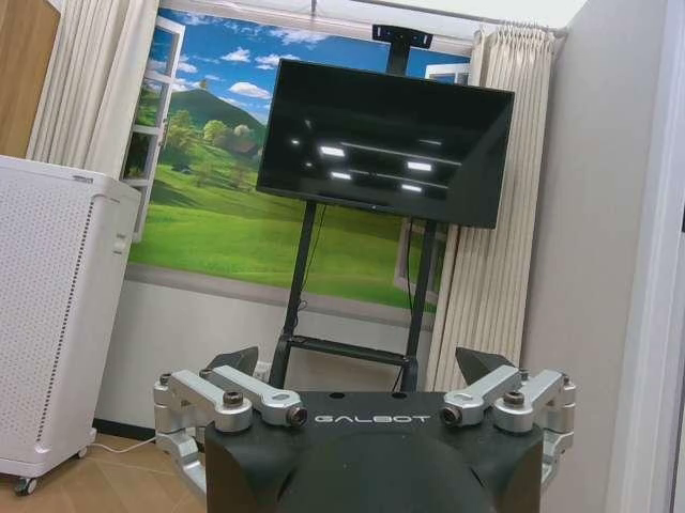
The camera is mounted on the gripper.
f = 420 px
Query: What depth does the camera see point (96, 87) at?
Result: Approximately 1.801 m.
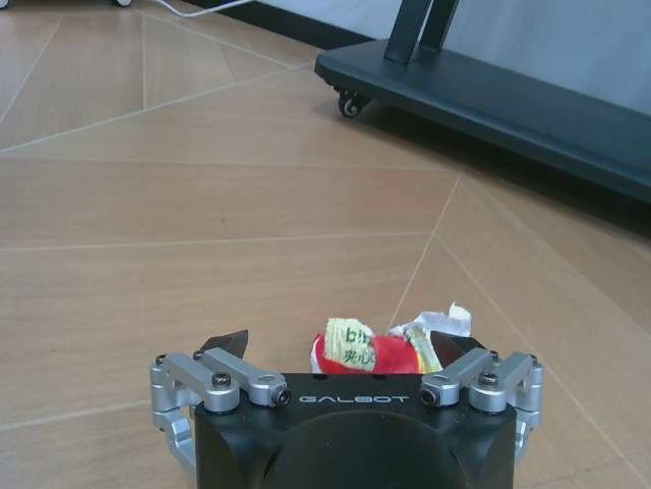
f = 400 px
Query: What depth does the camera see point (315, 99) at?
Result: Approximately 0.698 m.
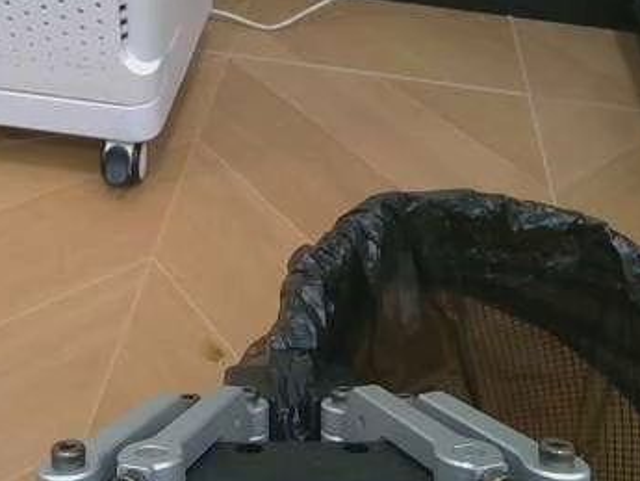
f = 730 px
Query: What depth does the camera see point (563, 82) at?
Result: Approximately 1.020 m.
